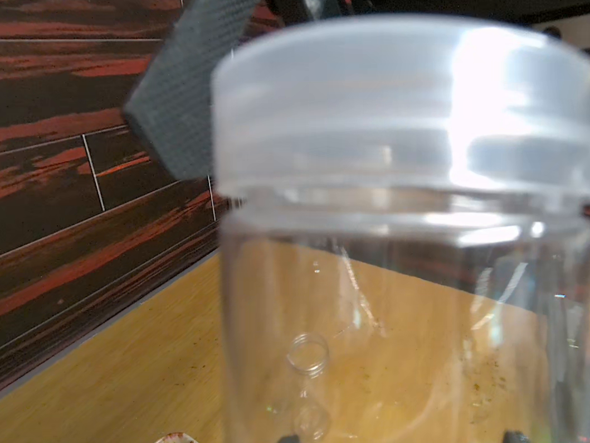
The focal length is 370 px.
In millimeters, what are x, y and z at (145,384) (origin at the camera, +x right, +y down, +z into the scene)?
(-190, 205, 559)

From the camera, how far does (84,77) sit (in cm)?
61.5

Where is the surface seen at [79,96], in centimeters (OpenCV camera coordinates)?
(-27.7, -15.6, 61.2)

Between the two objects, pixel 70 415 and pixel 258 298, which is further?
pixel 70 415

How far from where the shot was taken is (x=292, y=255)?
69 millimetres

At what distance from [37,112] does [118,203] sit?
156mm

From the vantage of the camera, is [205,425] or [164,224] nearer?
[205,425]

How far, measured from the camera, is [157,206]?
0.751m

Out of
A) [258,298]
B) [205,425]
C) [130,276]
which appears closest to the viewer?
[258,298]

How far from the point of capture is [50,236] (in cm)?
61.5

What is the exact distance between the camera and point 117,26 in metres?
0.639

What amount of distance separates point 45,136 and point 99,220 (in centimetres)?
12.9

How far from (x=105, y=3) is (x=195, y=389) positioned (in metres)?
0.513

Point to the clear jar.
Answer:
(413, 337)

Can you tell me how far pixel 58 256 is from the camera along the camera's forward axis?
2.051 feet

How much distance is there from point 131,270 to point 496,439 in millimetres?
733

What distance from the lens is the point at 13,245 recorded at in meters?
0.579

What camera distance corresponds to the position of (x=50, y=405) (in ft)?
1.793
